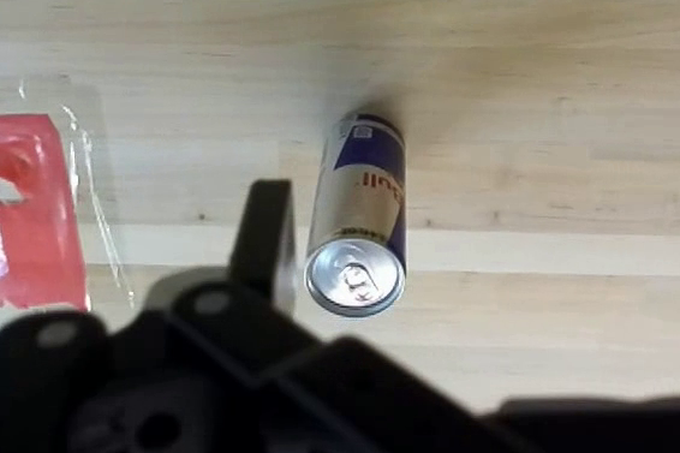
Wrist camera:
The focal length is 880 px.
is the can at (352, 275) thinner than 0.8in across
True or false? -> False.
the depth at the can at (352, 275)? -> Estimated at 44.6cm.
